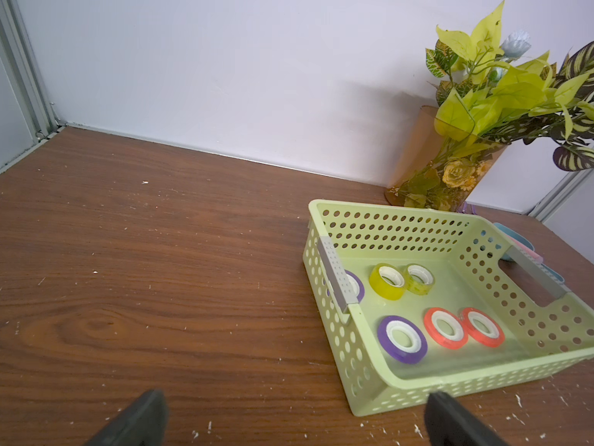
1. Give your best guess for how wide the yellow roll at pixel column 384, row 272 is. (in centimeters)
4.6
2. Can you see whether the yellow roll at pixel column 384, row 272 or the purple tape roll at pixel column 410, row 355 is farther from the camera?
yellow roll
